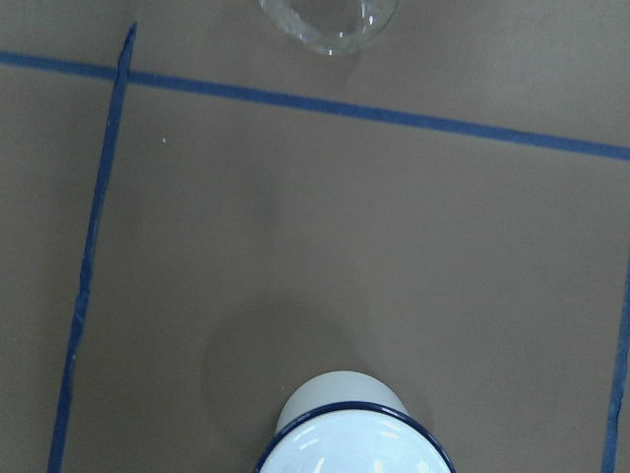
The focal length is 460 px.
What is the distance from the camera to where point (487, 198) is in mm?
335

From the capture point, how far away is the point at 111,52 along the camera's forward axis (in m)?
0.344

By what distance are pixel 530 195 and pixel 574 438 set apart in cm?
17.6

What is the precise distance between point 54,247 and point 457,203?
29.7cm

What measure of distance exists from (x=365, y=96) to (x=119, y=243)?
0.211 meters

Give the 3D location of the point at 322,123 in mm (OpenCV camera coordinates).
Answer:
(5, -86, 339)

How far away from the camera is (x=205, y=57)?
343 millimetres

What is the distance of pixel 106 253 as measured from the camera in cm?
33.4

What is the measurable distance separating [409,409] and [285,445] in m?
0.138

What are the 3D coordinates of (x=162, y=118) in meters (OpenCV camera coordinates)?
(-0.113, -0.090, 0.341)

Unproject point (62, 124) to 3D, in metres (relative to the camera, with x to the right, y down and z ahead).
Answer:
(-0.189, -0.086, 0.342)

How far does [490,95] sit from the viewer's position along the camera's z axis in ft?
1.110

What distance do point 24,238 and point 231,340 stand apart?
171mm

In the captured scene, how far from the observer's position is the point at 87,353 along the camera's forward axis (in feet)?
1.084

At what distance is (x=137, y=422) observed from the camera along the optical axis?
328mm

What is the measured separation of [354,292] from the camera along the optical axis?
0.332m

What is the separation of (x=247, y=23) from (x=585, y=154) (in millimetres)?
269

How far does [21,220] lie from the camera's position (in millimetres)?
337
